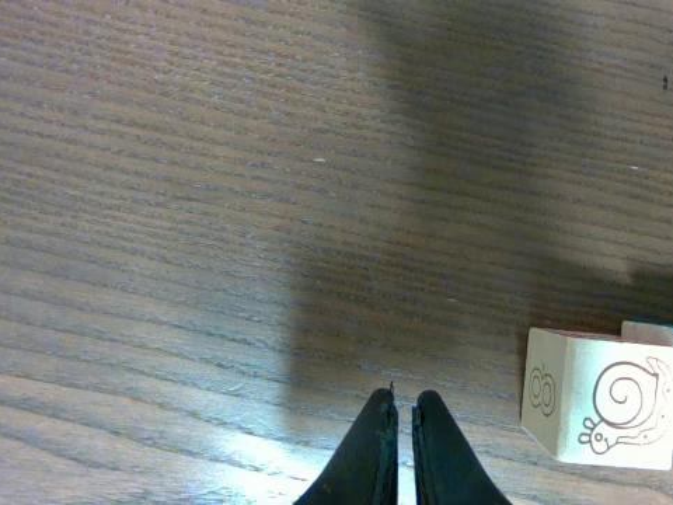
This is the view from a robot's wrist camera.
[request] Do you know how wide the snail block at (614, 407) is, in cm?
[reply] 3.8
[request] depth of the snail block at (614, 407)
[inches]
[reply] 4.4
